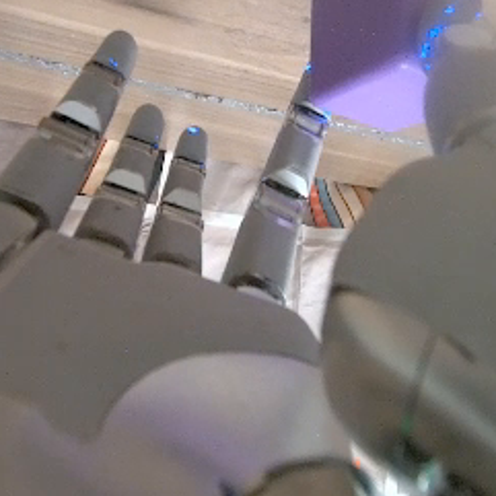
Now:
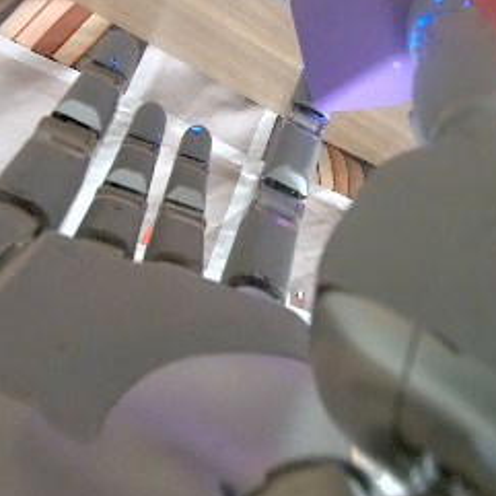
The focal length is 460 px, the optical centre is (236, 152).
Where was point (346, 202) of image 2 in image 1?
hidden
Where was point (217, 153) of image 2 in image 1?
hidden
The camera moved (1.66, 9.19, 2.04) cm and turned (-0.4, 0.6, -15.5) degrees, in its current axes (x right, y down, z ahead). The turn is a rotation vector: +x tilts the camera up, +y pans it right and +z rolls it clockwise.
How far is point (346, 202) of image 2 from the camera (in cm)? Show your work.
Same point in image 1: hidden, so can't triangulate
Estimated depth ≈ 62.0 cm
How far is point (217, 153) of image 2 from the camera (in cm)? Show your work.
Same point in image 1: hidden, so can't triangulate
Estimated depth ≈ 59.3 cm
